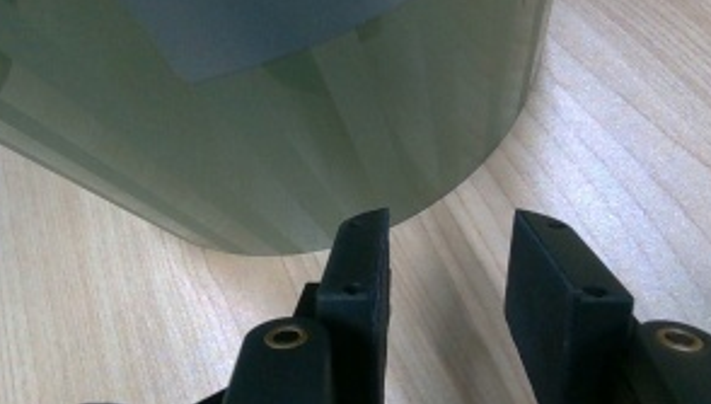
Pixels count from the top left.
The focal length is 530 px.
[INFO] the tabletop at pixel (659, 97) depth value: 15 cm
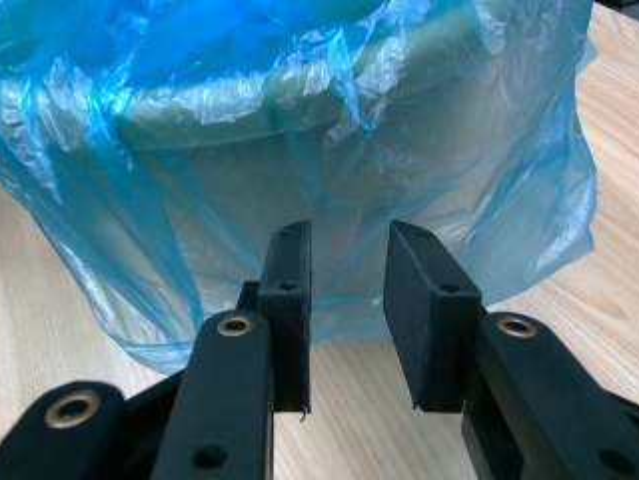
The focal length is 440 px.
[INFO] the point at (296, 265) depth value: 8 cm
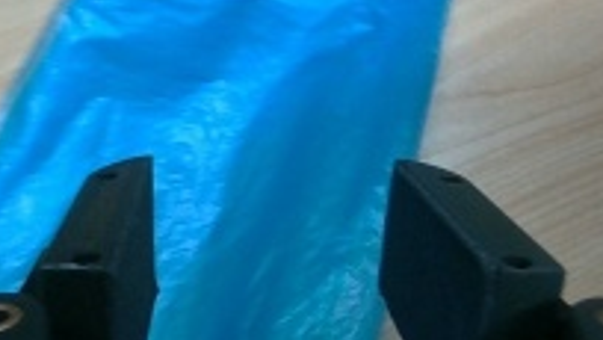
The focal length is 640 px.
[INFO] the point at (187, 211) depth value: 16 cm
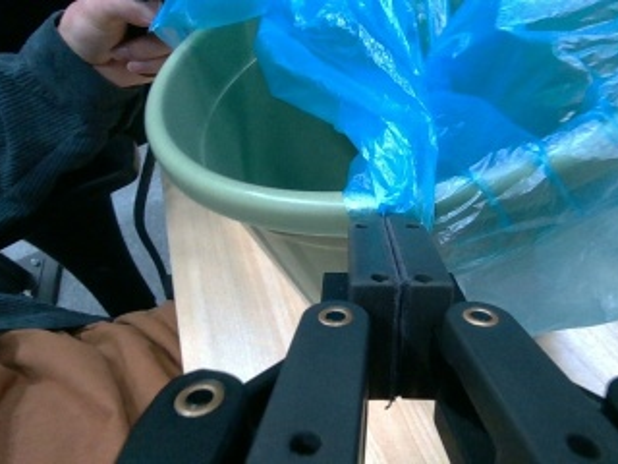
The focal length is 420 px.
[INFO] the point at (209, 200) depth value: 15 cm
